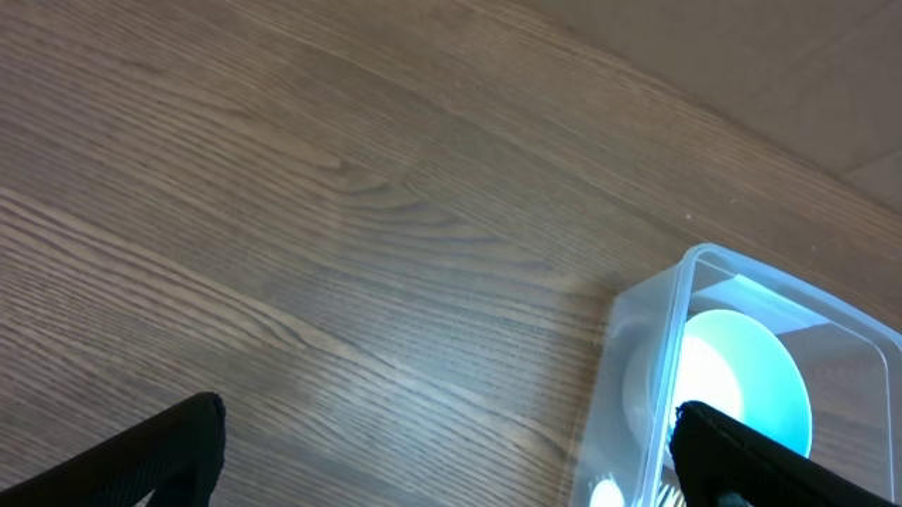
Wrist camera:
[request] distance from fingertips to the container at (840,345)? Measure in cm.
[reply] 37.1 centimetres
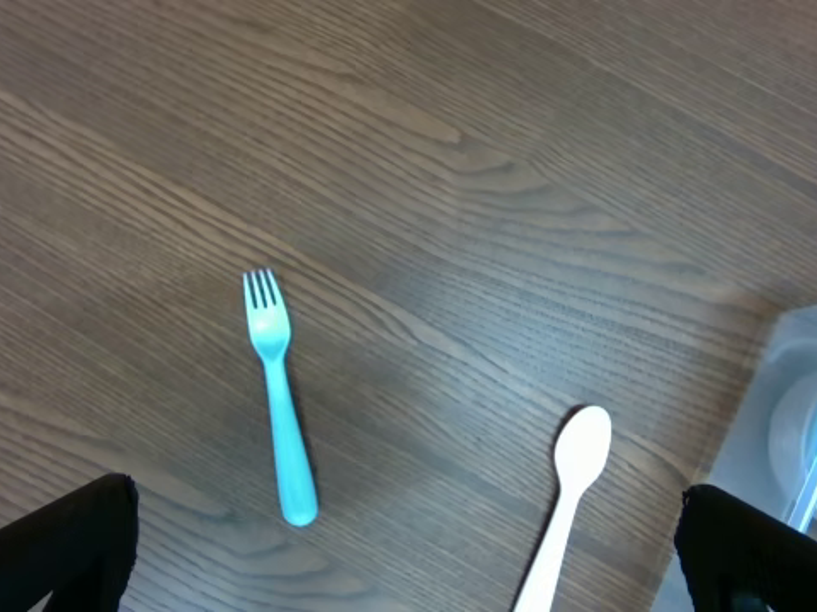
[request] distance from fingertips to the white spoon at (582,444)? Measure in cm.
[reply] 27.9 centimetres
